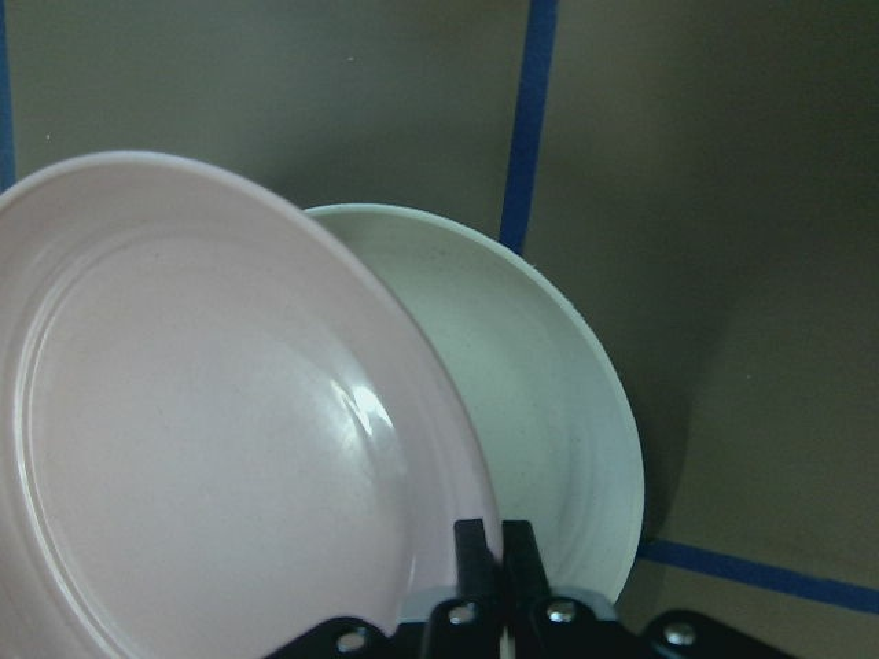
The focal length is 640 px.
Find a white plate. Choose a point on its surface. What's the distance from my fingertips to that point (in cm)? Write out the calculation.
Where the fingertips would meet: at (492, 560), depth: about 16.0 cm
White plate: at (532, 371), depth: about 23.2 cm
Ahead = object depth - fingertip depth = 23.2 - 16.0 = 7.2 cm
Right of the fingertips: about 2.0 cm
Down from the fingertips: about -4.3 cm
Straight-line distance = sqrt(ahead^2 + right^2 + down^2) = sqrt(7.2^2 + 2.0^2 + (-4.3)^2) = 8.6 cm
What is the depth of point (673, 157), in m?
0.21
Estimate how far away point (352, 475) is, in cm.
20.0
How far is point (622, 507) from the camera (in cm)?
21.9
